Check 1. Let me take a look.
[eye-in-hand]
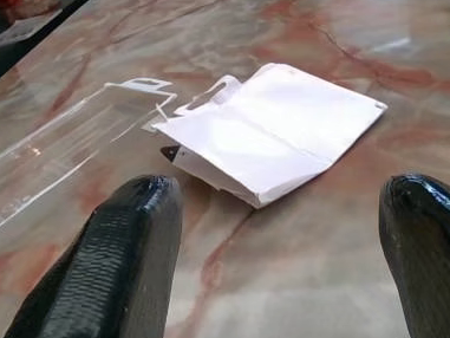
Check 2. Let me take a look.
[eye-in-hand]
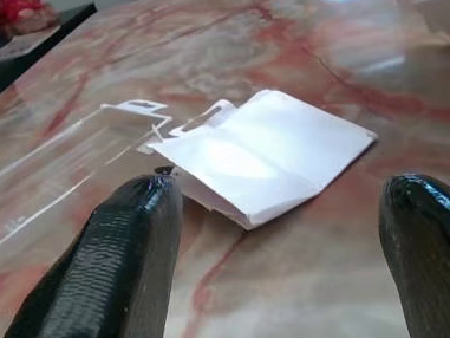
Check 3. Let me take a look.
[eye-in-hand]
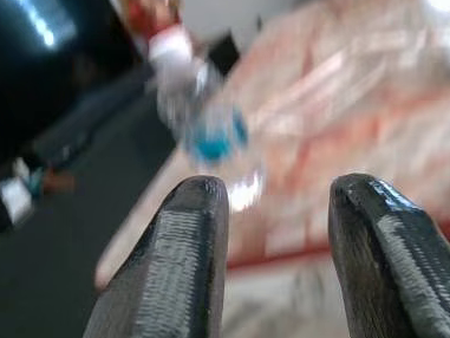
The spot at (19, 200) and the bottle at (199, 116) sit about 80.4cm from each other.
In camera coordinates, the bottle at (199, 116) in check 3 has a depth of 34.0cm.
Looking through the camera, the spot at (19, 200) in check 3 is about 102.3cm away.
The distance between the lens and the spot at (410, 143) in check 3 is 34.1cm.
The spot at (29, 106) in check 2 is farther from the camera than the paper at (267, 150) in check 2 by 25.6cm.
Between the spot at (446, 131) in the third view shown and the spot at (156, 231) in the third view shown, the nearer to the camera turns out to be the spot at (156, 231) in the third view shown.
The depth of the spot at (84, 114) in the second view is 45.6cm.
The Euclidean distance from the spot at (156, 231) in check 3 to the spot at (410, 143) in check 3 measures 31.0cm.
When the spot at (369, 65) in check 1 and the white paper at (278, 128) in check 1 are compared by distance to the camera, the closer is the white paper at (278, 128) in check 1.
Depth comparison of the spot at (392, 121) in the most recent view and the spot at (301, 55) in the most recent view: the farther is the spot at (301, 55) in the most recent view.
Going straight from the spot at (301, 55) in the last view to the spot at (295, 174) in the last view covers 33.6cm.
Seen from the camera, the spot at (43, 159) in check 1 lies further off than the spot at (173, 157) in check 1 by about 11.4cm.
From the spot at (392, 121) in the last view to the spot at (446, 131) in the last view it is 5.7cm.
